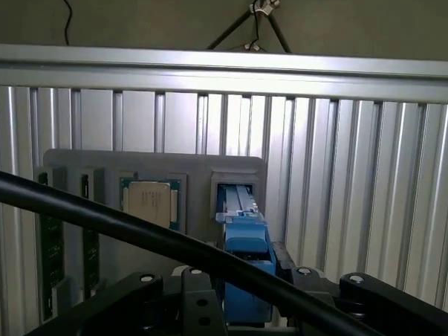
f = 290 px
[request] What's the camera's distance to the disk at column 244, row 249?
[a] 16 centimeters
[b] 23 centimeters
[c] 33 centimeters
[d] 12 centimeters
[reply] [d] 12 centimeters
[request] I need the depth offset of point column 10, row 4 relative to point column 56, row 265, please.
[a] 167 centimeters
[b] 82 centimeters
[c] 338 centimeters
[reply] [b] 82 centimeters
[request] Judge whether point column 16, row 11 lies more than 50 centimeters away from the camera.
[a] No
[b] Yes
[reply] [b] Yes
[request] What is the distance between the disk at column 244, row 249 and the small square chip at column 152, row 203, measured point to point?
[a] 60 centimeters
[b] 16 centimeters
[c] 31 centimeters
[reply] [b] 16 centimeters
